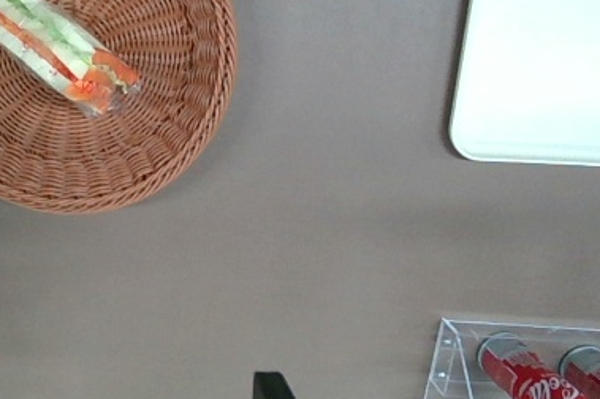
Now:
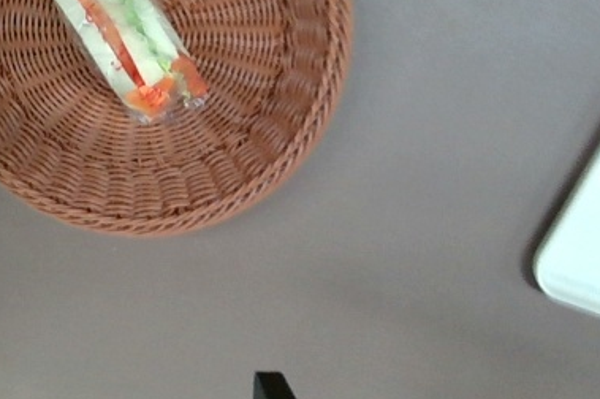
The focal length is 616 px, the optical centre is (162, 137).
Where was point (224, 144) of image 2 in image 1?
[167, 116]
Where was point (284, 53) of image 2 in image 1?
[189, 30]
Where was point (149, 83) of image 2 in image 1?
[80, 77]
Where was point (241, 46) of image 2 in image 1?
[155, 35]
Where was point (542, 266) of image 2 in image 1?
[456, 138]
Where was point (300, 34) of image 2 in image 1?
[195, 11]
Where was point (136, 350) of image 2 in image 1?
[156, 309]
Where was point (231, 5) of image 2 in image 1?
[137, 6]
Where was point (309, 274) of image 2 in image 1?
[273, 202]
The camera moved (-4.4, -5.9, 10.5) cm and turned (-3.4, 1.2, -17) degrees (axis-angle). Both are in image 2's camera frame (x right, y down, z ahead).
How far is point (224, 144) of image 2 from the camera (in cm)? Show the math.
Match in image 1: (167, 116)
Lens distortion: small
Without the rotation = (167, 116) rotated by (3.4, -1.2, 17) degrees = (166, 80)
Disparity in y = 80 − 144 = -64 px
Pixels from centre = 80 − 137 = -57 px
Depth = (focal length × move down − pixels from centre × move ahead) ÷ disparity = (616 × (-5.9) − (-57) × 10.5) ÷ (-64) = (-3634.4 − (-598.5)) ÷ (-64) = -3035.9 ÷ (-64) = 47.4 cm
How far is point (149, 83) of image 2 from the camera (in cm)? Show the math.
Match in image 1: (80, 77)
Lens distortion: small
Without the rotation = (80, 77) rotated by (3.4, -1.2, 17) degrees = (93, 17)
Disparity in y = 17 − 83 = -66 px
Pixels from centre = 17 − 137 = -120 px
Depth = (focal length × move down − pixels from centre × move ahead) ÷ disparity = (616 × (-5.9) − (-120) × 10.5) ÷ (-66) = (-3634.4 − (-1260)) ÷ (-66) = -2374.4 ÷ (-66) = 36.0 cm
